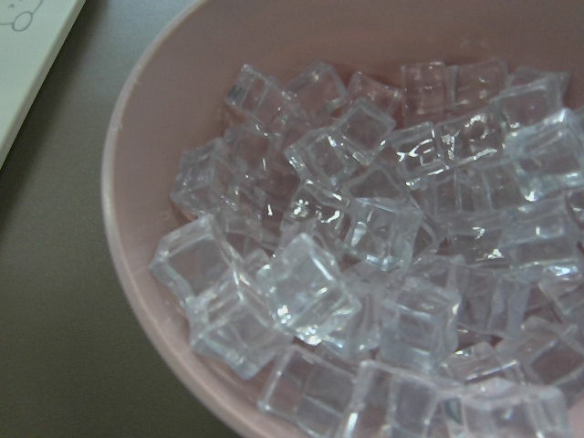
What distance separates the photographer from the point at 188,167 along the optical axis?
0.16 meters

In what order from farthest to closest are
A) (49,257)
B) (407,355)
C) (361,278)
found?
(49,257), (361,278), (407,355)

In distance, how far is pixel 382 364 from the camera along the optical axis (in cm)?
11.0

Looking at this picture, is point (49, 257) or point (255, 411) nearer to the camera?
point (255, 411)

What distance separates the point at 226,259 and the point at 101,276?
0.12 metres

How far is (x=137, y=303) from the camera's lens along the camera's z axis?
0.10 meters

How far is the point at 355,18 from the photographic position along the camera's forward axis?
199mm

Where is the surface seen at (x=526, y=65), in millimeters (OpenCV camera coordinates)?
(102, -68, 184)

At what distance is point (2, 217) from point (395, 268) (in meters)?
0.21

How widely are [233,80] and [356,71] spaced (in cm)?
6.1

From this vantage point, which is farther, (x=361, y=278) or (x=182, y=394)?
(x=182, y=394)

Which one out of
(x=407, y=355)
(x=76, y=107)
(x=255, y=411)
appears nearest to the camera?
(x=255, y=411)

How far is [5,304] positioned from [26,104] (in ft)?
0.40

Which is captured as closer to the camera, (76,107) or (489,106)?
(489,106)

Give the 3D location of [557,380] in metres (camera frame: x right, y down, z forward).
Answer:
(0.079, 0.048, 0.126)

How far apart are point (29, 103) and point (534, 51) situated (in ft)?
0.90

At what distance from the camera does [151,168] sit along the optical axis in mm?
147

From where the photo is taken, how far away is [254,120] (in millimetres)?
186

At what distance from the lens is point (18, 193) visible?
23.3cm

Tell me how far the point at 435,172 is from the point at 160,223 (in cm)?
11.4

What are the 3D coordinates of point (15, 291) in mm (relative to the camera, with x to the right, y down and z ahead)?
(-137, 35, 210)

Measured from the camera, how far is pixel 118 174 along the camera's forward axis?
0.13 m

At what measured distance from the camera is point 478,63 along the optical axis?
19.2cm
